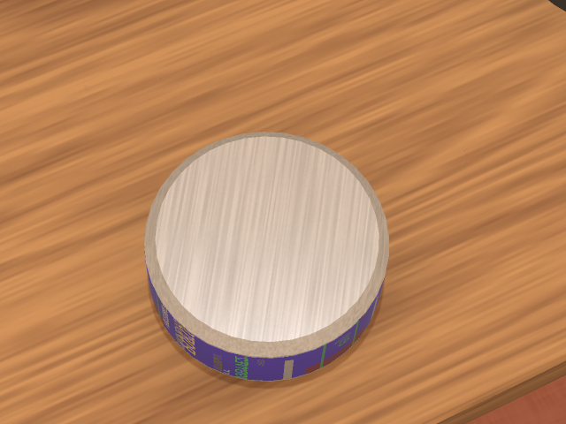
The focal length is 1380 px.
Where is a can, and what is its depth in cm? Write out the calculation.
Pixel: (266, 255)
Endpoints: (266, 132), (266, 381)
Size in pixels = 381 - 132 = 249 px
Actual size ≈ 8.8 cm
Depth = focal length · actual size / size in pixels = 1380 · 8.8 / 249 = 48.8 cm
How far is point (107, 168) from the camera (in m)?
0.52
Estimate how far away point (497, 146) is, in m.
0.53
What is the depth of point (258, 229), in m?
0.48
